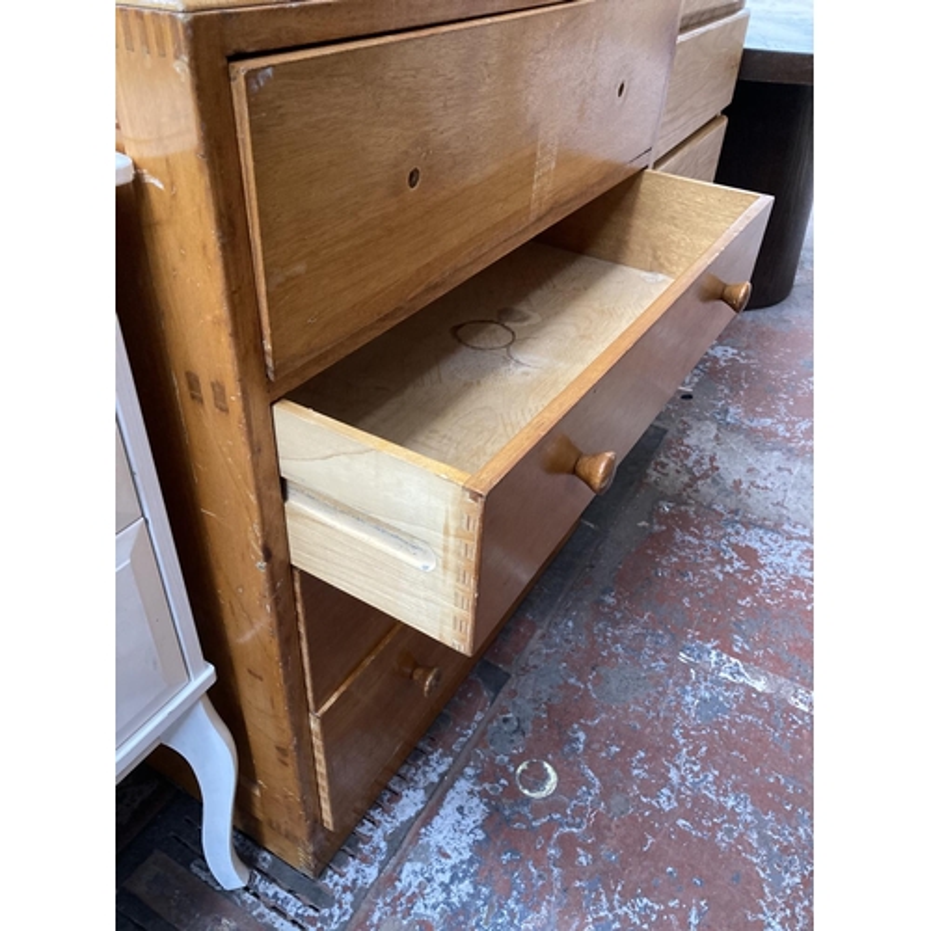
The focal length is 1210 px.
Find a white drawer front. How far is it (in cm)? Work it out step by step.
Location: (142, 635)
Edge pixels: (138, 522), (146, 723)
Size in pixels = √((146 − 138)² + (723 − 522)²) = 201 px
Actual size ≈ 17.9 cm
Distance from the camera = focal length × actual size ÷ size in pixels = 1210 × 17.9 ÷ 201 = 107.8 cm
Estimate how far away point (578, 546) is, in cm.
191.2
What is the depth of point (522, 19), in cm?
107.4
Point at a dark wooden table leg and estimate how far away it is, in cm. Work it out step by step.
Location: (773, 161)
Edge pixels: (769, 53), (777, 302)
Size in pixels = √((777 − 769)² + (302 − 53)²) = 249 px
Actual size ≈ 50.7 cm
Distance from the camera = focal length × actual size ÷ size in pixels = 1210 × 50.7 ÷ 249 = 246.4 cm
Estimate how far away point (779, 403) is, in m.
2.370
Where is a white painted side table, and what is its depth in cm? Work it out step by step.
Location: (161, 635)
Edge pixels: (121, 161), (228, 887)
Size in pixels = √((228 − 121)² + (887 − 161)²) = 734 px
Actual size ≈ 67.0 cm
Distance from the camera = focal length × actual size ÷ size in pixels = 1210 × 67.0 ÷ 734 = 110.4 cm
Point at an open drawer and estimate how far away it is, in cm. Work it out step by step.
Location: (509, 403)
Edge pixels: (323, 578), (755, 194)
Size in pixels = √((755 − 323)² + (578 − 194)²) = 578 px
Actual size ≈ 57.5 cm
Distance from the camera = focal length × actual size ÷ size in pixels = 1210 × 57.5 ÷ 578 = 120.4 cm
